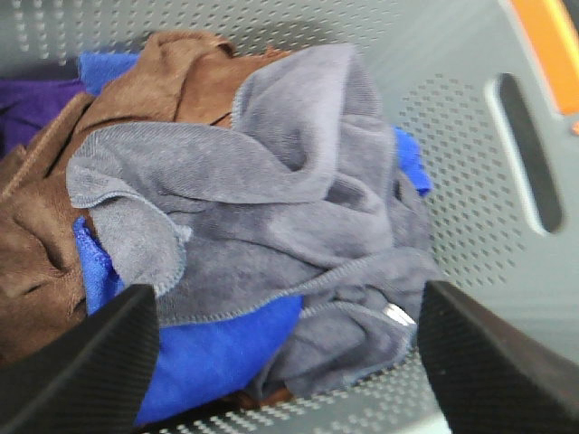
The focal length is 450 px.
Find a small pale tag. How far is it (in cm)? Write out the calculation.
Pixel: (398, 315)
Opposite edges: (386, 306), (410, 324)
Span in the image = √((410 − 386)² + (324 − 306)²) = 30 px
Physical span ≈ 2.1 cm
Distance from the camera = focal length × physical span ÷ span in the image = 450 × 2.1 ÷ 30 = 31.5 cm
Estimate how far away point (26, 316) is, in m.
0.225
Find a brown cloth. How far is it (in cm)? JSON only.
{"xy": [155, 81], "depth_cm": 28.0}
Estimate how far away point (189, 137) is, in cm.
26.7
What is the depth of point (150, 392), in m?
0.238
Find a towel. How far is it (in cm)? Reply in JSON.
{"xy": [272, 208], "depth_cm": 27.1}
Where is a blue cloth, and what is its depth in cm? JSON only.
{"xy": [218, 353], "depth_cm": 25.6}
